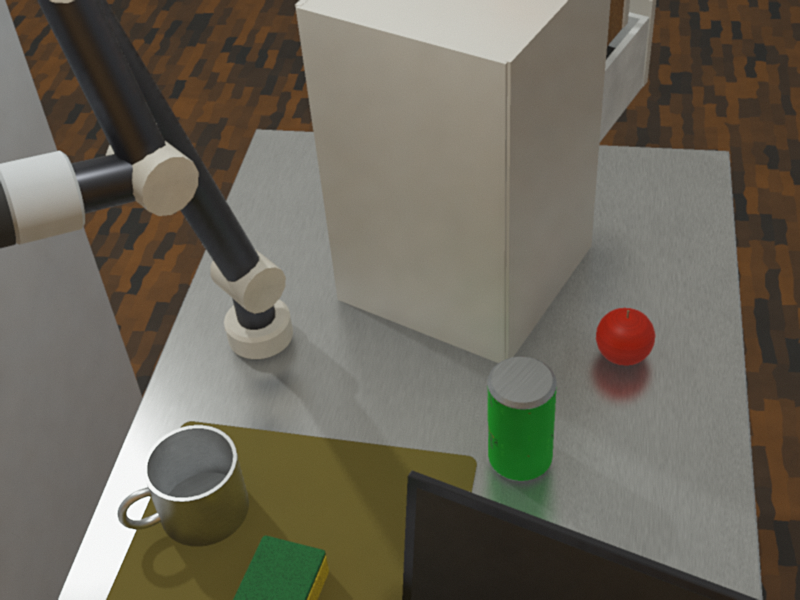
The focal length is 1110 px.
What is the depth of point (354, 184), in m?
1.179
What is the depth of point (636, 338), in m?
1.190
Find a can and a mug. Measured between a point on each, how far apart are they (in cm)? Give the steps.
Can: at (521, 418), depth: about 105.3 cm
Mug: at (187, 476), depth: about 114.9 cm
Offset in the image plane: about 34.1 cm
Depth offset = 114.9 - 105.3 = 9.6 cm
Straight-line distance = sqrt(offset in the image plane^2 + depth offset^2) = sqrt(34.1^2 + 9.6^2) = 35.4 cm
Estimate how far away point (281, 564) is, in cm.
103.3
